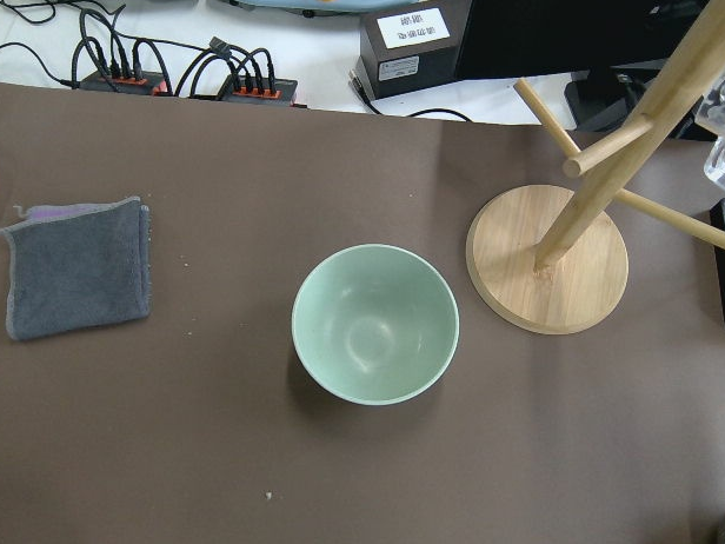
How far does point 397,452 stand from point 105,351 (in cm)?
27.1

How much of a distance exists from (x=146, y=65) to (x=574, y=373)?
0.627 m

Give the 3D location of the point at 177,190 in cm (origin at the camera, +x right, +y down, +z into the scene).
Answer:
(-18.6, -8.2, 54.5)

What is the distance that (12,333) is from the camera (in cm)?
47.7

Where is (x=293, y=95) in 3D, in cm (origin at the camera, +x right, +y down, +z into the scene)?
(-8.7, -22.3, 68.9)

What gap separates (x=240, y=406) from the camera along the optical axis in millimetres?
465

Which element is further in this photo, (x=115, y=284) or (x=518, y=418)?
(x=115, y=284)

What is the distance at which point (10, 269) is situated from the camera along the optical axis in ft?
1.678

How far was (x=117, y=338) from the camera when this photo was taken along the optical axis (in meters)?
0.488

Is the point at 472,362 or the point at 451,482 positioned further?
the point at 472,362

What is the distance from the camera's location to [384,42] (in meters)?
0.661

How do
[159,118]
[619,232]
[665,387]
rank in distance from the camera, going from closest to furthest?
1. [665,387]
2. [619,232]
3. [159,118]

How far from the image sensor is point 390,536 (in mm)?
428

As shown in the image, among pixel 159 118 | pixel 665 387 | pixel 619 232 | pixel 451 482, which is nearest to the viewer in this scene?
pixel 451 482

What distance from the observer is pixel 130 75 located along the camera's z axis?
68.7 centimetres

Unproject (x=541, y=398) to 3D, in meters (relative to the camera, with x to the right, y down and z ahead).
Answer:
(0.154, 0.109, 0.468)

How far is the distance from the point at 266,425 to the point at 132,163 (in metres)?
0.302

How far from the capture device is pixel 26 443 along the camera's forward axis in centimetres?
45.3

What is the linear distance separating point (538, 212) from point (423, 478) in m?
0.268

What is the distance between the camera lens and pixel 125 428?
18.05 inches

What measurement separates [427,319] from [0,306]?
389 millimetres

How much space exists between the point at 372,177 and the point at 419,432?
25.2 cm

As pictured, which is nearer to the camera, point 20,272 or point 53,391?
point 53,391
